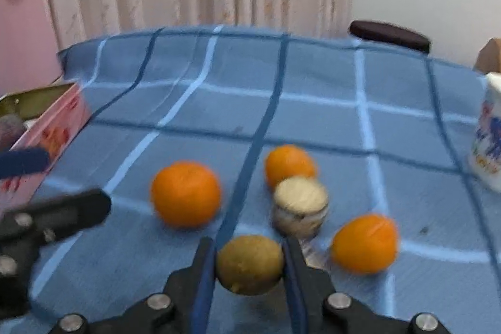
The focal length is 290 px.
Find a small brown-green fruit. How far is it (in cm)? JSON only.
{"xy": [250, 264], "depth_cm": 10.4}
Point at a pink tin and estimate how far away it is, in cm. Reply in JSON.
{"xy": [62, 120], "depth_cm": 25.9}
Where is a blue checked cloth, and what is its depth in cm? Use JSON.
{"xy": [453, 305], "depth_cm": 13.4}
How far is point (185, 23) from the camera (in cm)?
125.9
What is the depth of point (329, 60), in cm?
36.2
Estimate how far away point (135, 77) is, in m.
0.40
